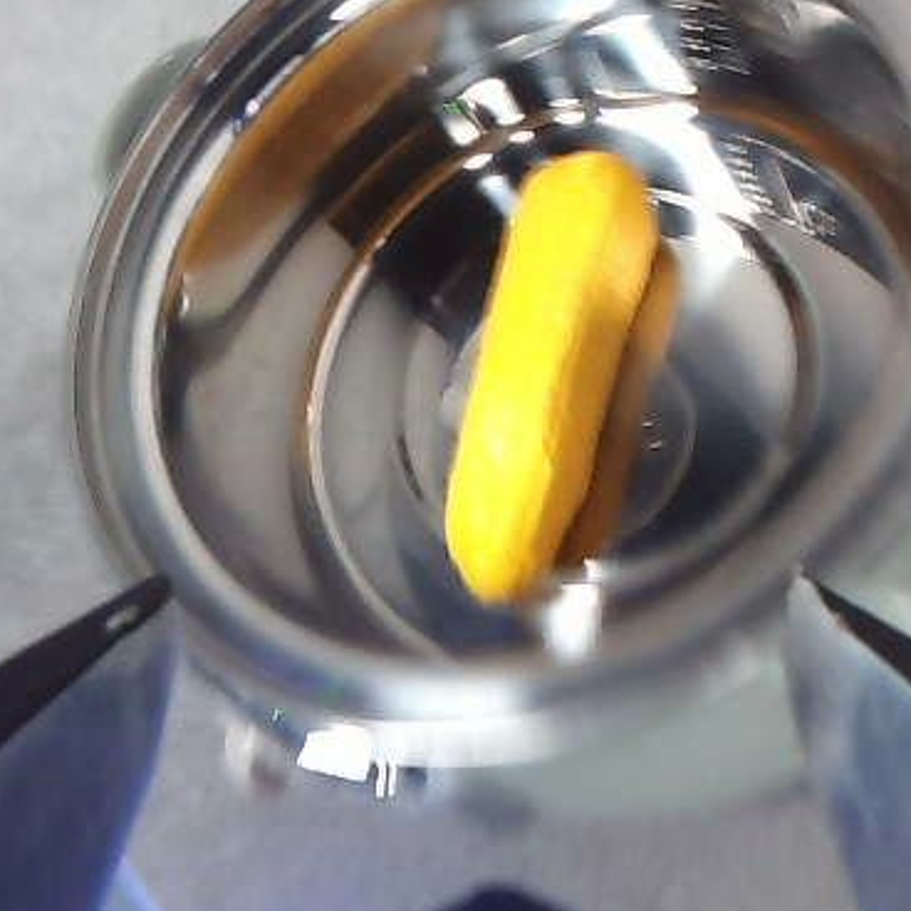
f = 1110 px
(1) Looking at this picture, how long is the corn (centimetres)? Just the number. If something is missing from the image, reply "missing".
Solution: 13.1
